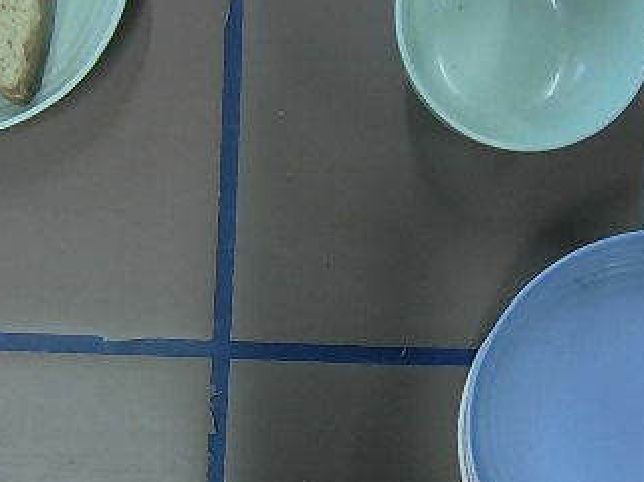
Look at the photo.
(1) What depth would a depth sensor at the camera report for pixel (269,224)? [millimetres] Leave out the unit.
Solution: 525
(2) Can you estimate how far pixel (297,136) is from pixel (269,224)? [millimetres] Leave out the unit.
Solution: 52
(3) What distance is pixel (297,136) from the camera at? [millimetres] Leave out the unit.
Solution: 529
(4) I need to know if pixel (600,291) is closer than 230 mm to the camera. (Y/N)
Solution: N
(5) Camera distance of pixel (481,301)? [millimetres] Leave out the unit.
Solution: 535
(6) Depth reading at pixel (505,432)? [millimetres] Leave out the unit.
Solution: 515
